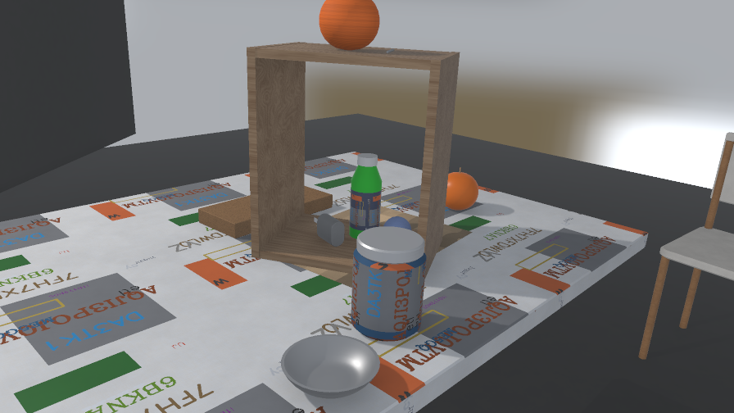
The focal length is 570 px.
For this image, determine the depth of the bottle seen at (364,195). A rough figure will do.
Answer:
33 inches
For this image, determine the depth of the jar seen at (387,283). A rough figure will do.
Answer:
23 inches
For this image, determine the depth of the surface at (279,161). A rough figure will do.
Answer:
33 inches
For this image, determine the depth of the bowl seen at (330,365). A rough figure will do.
Answer:
22 inches
For this image, determine the depth of the surface at (284,224). A rough figure will do.
Answer:
35 inches
For this image, determine the depth of the surface at (566,276). A rough figure will do.
Answer:
32 inches
Which one is more distant from the lens: the plug seen at (330,229) or the surface at (374,261)?
Answer:
the plug seen at (330,229)
